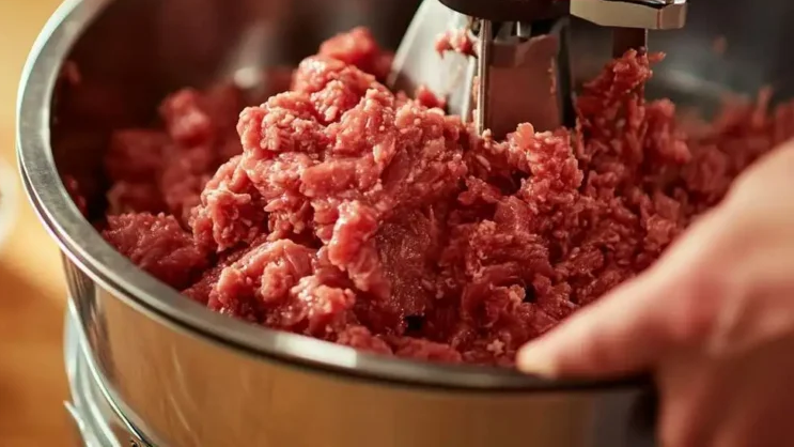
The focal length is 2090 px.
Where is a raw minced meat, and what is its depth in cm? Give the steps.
Pixel: (415, 204)
Edge pixels: (103, 226), (792, 133)
Span in pixels = √((792 - 103)² + (226 - 133)²) = 695 px
Actual span ≈ 17.6 cm
Depth = focal length × actual span / span in pixels = 2090 × 17.6 / 695 = 52.9 cm
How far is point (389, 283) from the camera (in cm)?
51.4
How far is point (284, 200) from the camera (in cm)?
52.2
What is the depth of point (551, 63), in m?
0.548
